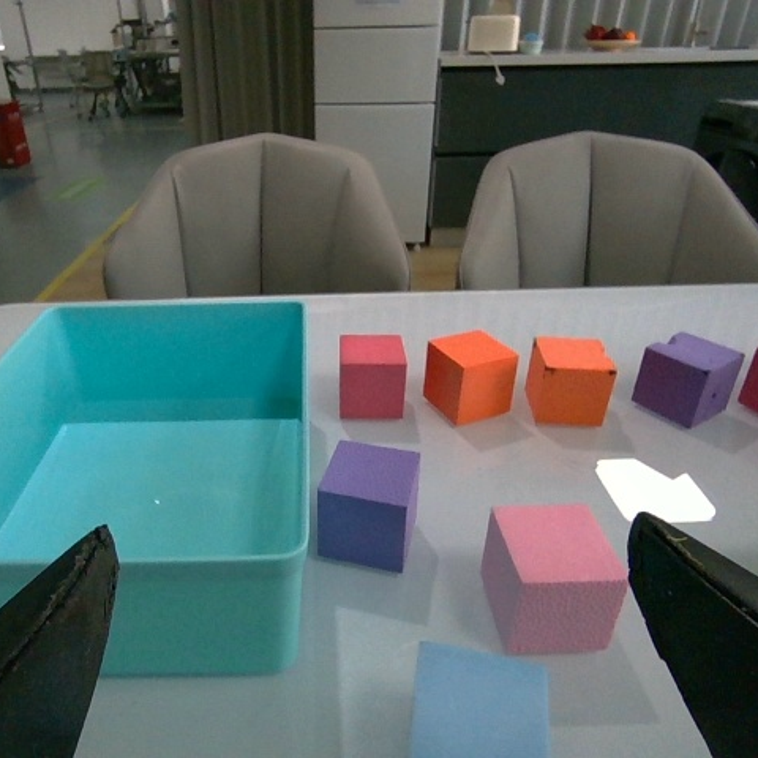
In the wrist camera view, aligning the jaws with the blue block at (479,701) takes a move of 7.0 cm right and 18.4 cm down.
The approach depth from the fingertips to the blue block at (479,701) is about 9.0 cm.
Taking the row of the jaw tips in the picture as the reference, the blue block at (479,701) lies below it.
